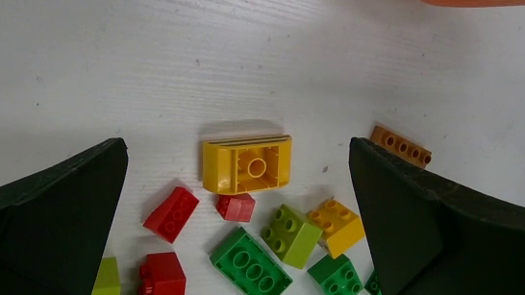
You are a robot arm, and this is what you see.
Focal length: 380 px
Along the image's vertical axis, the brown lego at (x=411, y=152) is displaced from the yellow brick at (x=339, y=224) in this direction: up.
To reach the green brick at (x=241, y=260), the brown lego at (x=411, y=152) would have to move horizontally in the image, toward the left.
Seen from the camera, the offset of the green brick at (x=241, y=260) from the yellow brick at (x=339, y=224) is 7.2 centimetres left, 2.4 centimetres down and 0.5 centimetres back.
